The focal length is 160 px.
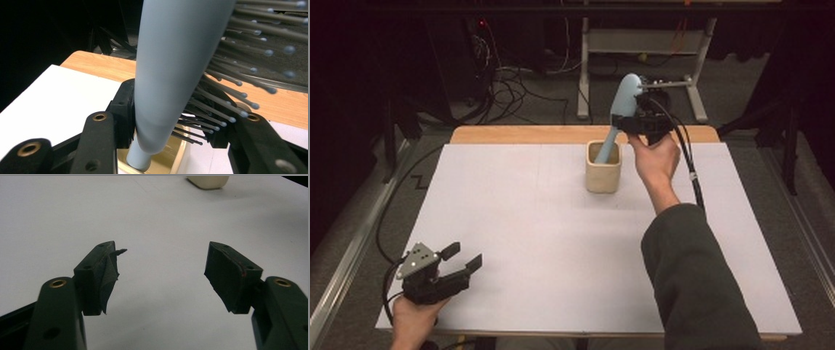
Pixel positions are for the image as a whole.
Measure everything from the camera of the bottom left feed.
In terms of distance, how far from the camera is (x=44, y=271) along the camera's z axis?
0.155 metres

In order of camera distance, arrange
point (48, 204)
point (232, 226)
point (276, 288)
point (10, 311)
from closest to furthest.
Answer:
1. point (276, 288)
2. point (10, 311)
3. point (48, 204)
4. point (232, 226)

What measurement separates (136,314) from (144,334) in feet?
0.061

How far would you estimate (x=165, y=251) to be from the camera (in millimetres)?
199

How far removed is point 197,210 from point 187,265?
0.142 metres

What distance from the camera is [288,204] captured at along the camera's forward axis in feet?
1.218

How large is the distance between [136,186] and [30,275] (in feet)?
0.814

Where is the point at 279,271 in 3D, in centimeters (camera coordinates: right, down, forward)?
(16.5, 1.1, 20.7)

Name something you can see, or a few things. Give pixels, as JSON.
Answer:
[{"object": "cream cup", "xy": [208, 181]}]

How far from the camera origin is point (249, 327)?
147 mm

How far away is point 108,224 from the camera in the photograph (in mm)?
220

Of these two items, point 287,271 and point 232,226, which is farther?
point 232,226

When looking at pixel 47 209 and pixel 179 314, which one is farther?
pixel 47 209

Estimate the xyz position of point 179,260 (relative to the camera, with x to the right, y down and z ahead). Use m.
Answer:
(0.031, -0.003, 0.192)

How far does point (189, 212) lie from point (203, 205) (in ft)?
0.153

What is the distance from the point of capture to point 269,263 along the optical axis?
214 millimetres

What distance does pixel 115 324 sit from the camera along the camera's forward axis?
131mm

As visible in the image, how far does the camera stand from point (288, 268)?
0.213 metres
